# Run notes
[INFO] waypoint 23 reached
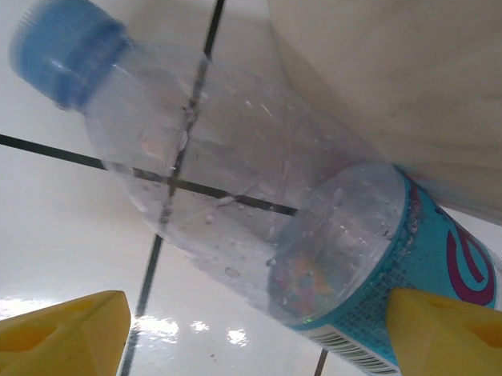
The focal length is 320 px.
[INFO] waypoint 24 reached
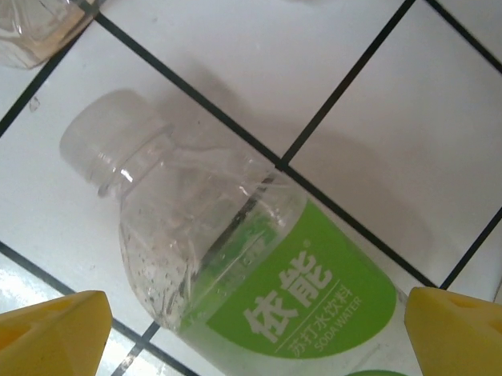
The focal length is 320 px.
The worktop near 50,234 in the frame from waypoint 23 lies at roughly 135 mm from the camera.
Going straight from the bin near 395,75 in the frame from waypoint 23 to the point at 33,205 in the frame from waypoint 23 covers 143 mm.
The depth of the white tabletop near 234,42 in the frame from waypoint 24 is 134 mm.
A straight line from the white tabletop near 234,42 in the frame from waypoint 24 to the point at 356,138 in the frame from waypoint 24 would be 67 mm long.
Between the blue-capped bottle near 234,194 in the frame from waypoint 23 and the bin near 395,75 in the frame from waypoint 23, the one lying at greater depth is the blue-capped bottle.
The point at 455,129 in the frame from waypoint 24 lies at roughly 147 mm from the camera.
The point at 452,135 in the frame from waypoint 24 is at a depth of 147 mm.
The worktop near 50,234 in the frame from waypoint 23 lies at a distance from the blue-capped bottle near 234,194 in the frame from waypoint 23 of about 81 mm.
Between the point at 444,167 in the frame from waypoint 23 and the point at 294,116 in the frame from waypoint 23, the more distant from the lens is the point at 294,116 in the frame from waypoint 23.
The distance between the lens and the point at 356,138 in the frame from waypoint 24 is 142 mm.
